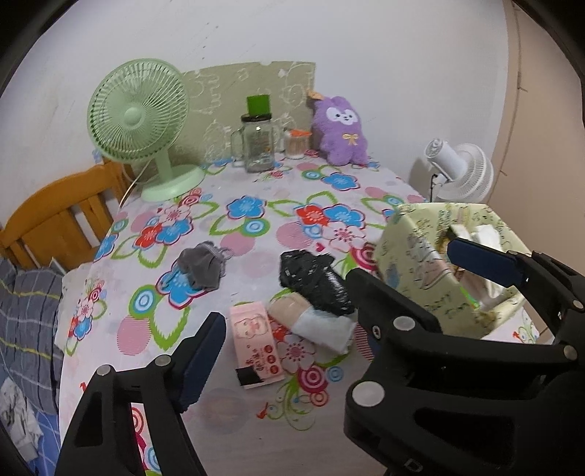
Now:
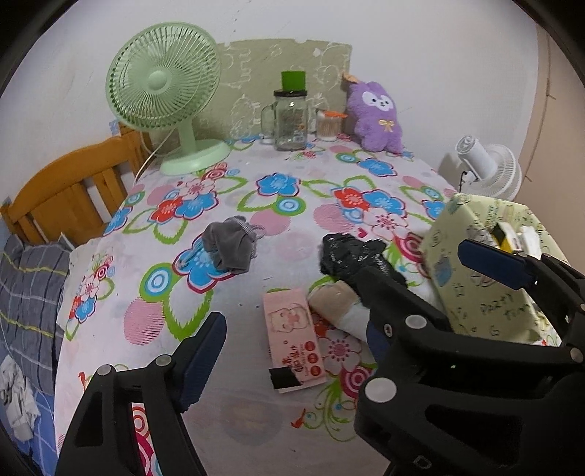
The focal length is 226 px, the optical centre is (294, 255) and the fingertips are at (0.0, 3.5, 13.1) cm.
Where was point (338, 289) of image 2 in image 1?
[292, 299]
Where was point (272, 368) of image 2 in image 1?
[238, 368]
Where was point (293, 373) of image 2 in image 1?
[256, 372]
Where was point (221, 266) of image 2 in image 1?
[195, 285]
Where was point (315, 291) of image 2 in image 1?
[273, 302]
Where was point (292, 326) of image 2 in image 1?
[253, 333]
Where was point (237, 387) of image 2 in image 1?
[212, 387]
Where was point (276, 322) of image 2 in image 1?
[241, 330]
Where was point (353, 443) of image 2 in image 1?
[311, 432]
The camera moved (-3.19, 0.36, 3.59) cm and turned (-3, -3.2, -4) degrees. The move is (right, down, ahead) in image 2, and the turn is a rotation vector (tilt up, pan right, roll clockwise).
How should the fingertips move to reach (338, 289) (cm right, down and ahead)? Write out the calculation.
In image 1: (292, 299)
Lens distortion: small
With the camera's turn undone = (292, 299) rotated by (3, 3.2, 4) degrees = (302, 287)
Shift in x = 302 - 338 = -36 px
Pixels from centre = 302 - 294 = 8 px
Depth = (focal length × move right - pixels from centre × move ahead) / shift = (226 × (-3.19) - 8 × 3.59) / (-36) = (-720.94 - 28.72) / (-36) = -749.66 / (-36) = 20.8 cm
Right of the camera = (x - centre x) × depth / focal length = (338 - 294) × 20.8 / 226 = 4.0 cm
Down from the camera = (y - centre y) × depth / focal length = (289 - 255) × 20.8 / 226 = 3.1 cm
From the fingertips = (right, down, depth) - fingertips = (4.0, 3.1, 20.8) - (0.0, 3.5, 13.1) = (4.0, -0.4, 7.7) cm
Between the fingers? no
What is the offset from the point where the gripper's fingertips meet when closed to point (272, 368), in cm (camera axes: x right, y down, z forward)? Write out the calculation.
In image 1: (238, 368)
Lens distortion: too large to triangulate
Depth ≈ 16.3 cm
Right of the camera ≈ -1.8 cm
Down from the camera ≈ 9.0 cm
From the fingertips = (right, down, depth) - fingertips = (-1.8, 9.0, 16.3) - (0.0, 3.5, 13.1) = (-1.8, 5.5, 3.2) cm
Between the fingers? no
